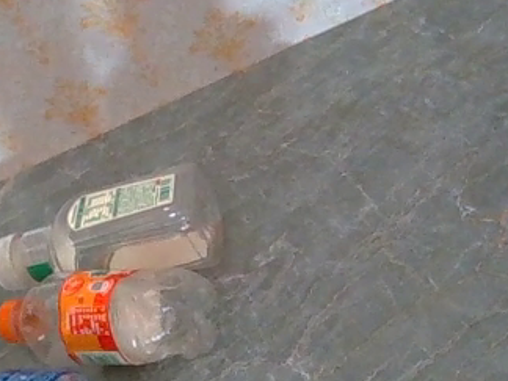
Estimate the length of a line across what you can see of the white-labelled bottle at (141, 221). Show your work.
Actual span ≈ 15.9 cm
Endpoints: (0, 238), (218, 213)
Span in pixels = sqrt((218 - 0)^2 + (238 - 213)^2) = 219 px
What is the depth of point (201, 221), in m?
0.401
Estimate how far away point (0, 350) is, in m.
0.437
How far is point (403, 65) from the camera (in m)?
0.484
